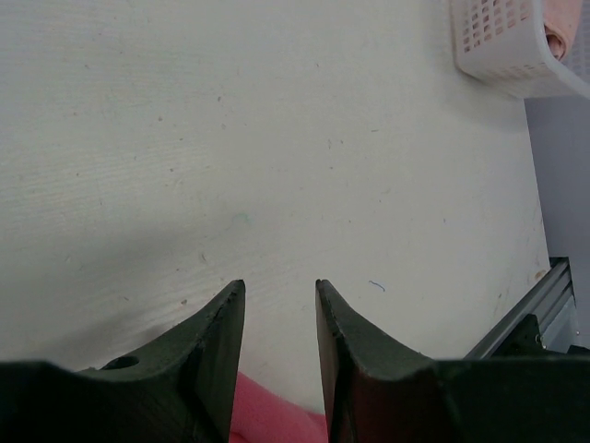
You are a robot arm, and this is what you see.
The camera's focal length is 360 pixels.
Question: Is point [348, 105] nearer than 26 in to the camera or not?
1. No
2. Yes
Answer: 2

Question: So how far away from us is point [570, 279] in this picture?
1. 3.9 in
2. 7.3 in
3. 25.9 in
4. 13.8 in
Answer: 3

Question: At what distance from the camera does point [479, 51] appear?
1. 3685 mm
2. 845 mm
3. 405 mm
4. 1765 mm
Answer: 3

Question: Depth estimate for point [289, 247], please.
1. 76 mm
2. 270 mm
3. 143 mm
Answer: 2

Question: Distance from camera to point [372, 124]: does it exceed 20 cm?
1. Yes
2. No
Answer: 1

